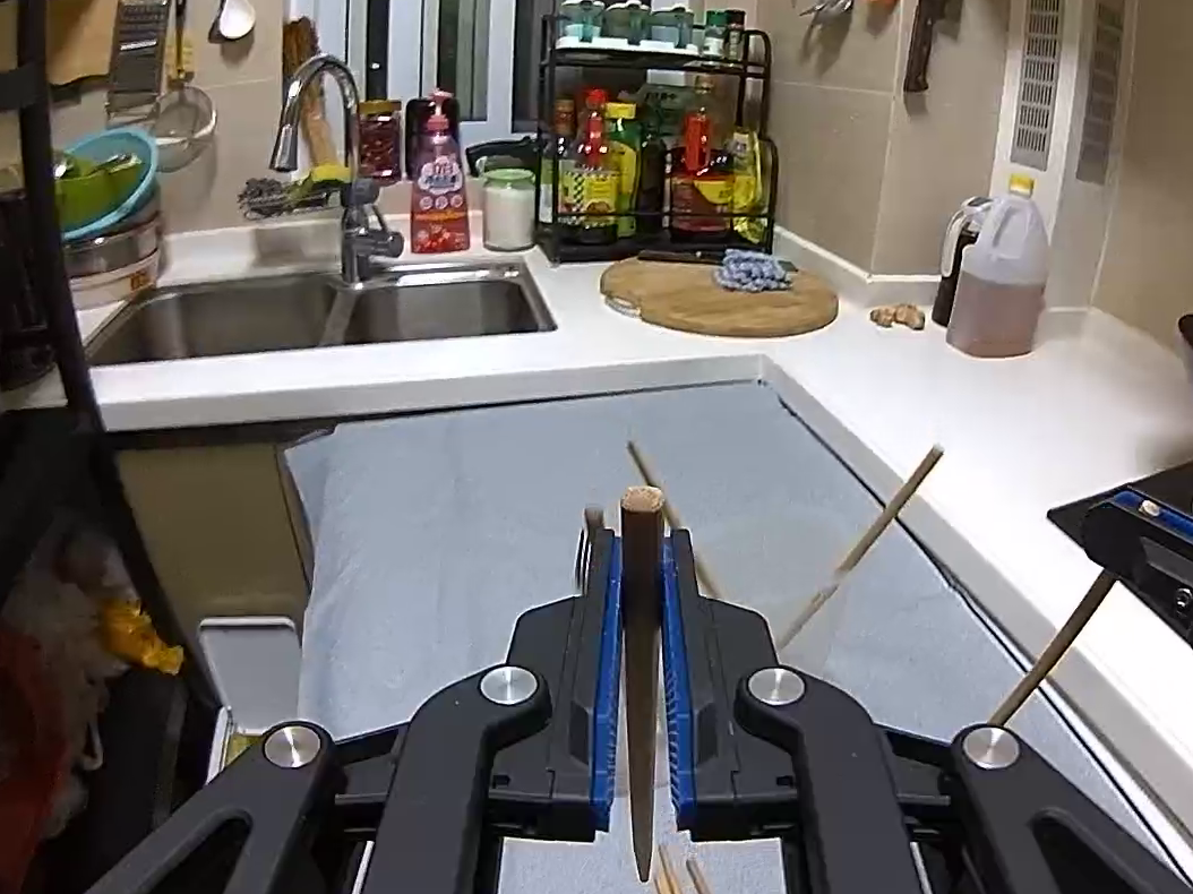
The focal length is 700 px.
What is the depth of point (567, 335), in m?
0.867
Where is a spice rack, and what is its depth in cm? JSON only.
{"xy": [689, 229], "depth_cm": 120.7}
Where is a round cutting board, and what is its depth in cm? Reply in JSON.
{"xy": [677, 295], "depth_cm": 97.0}
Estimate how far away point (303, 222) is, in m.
1.146
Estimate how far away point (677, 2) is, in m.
1.252
